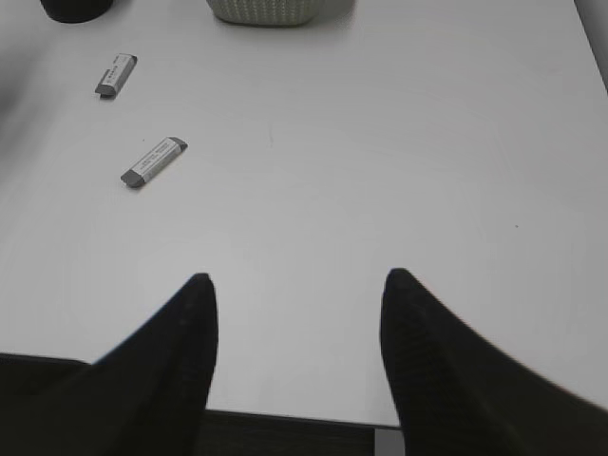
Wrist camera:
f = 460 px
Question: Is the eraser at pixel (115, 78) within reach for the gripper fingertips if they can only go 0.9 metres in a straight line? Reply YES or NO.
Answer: YES

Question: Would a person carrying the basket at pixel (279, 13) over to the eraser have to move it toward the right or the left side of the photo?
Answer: left

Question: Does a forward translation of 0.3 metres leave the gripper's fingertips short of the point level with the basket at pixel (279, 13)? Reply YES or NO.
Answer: YES

